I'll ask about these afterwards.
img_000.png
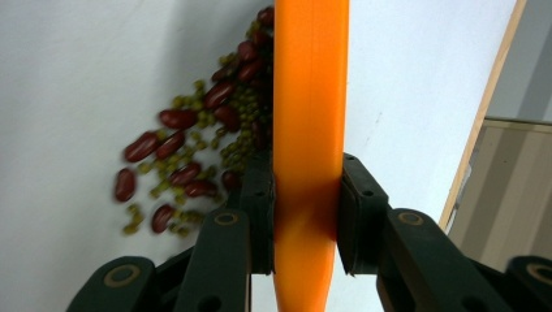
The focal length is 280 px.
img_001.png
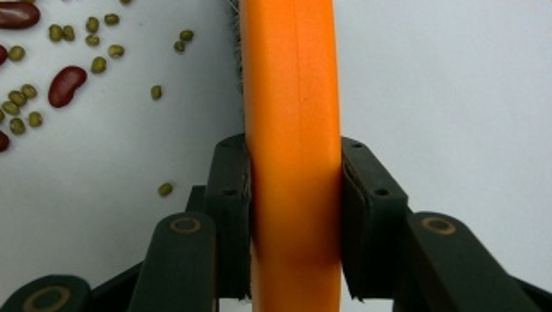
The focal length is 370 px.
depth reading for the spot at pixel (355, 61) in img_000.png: 17.5 centimetres.
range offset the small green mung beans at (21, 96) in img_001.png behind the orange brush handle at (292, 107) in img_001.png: 3.5 centimetres.
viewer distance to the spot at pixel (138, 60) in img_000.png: 10.5 centimetres.
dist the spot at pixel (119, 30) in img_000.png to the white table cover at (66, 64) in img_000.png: 2.1 centimetres.
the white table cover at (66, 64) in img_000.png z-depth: 9.2 centimetres.
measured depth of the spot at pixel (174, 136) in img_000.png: 11.7 centimetres.
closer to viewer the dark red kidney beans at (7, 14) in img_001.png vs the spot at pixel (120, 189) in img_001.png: The dark red kidney beans at (7, 14) in img_001.png.
